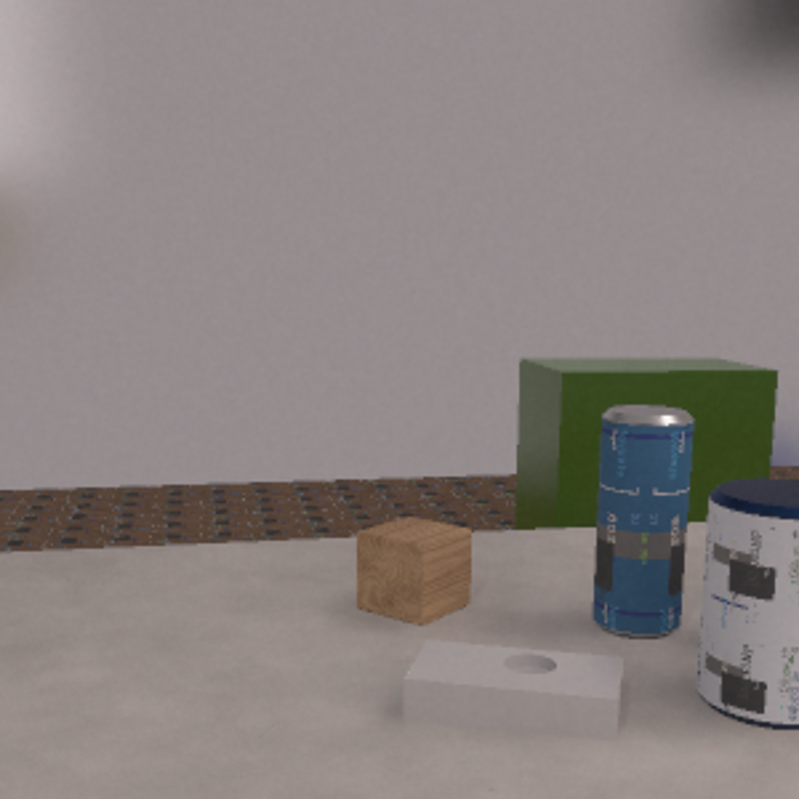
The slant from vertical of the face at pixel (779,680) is 0°.
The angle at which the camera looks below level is 8°.
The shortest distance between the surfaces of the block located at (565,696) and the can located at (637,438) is 8.3 cm.
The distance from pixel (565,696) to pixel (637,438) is 17.2 cm.
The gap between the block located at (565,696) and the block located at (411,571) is 7.8 cm.
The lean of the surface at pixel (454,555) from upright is 0°.
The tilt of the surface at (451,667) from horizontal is 0°.
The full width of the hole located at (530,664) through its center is 2.7 cm.
